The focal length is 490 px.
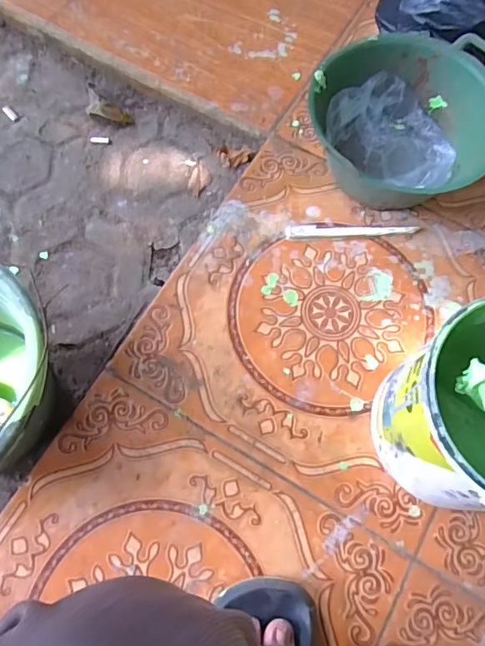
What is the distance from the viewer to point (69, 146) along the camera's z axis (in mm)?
723

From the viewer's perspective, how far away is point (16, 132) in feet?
2.383

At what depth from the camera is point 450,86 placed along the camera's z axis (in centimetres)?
65.0

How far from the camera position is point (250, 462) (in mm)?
545

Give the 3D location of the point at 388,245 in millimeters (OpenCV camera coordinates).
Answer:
(192, -101, 642)

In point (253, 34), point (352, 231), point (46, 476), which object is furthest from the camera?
point (253, 34)

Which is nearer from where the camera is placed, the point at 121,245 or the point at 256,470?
the point at 256,470

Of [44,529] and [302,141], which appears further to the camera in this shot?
[302,141]

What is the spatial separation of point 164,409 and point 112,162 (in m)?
0.381

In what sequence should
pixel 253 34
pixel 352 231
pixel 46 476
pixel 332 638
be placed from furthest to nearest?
pixel 253 34 → pixel 352 231 → pixel 46 476 → pixel 332 638

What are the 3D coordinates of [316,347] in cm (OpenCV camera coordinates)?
(8.9, 3.0, 59.4)

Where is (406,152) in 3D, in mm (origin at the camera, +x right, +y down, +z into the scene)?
(232, -242, 694)

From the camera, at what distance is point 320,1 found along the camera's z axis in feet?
2.642

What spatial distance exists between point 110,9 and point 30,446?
0.682 m

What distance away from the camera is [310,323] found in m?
0.604

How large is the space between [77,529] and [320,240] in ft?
1.468

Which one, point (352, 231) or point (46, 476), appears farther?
point (352, 231)

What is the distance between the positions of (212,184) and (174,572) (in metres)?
0.496

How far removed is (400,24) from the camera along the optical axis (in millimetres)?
732

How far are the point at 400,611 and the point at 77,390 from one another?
17.10 inches

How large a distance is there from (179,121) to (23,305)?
1.388ft

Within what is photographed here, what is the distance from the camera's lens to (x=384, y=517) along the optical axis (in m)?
0.529

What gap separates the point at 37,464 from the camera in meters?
0.550
